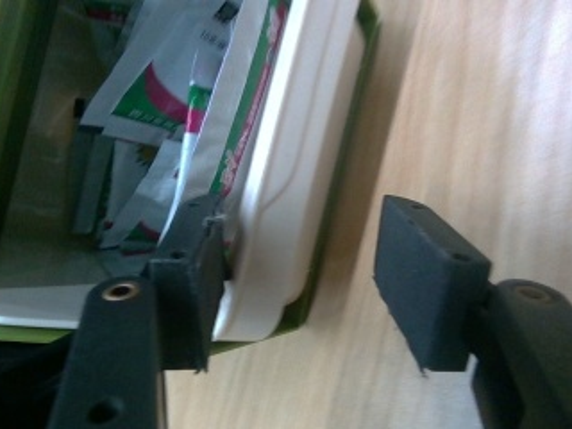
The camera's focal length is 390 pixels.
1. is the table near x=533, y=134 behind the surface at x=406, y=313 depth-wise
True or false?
true
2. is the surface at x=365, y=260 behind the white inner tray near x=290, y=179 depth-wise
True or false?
true
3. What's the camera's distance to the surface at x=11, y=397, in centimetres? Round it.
6 cm
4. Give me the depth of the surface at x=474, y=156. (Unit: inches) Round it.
5 in
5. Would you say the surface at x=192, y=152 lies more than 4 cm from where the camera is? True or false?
true
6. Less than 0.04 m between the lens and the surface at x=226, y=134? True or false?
false
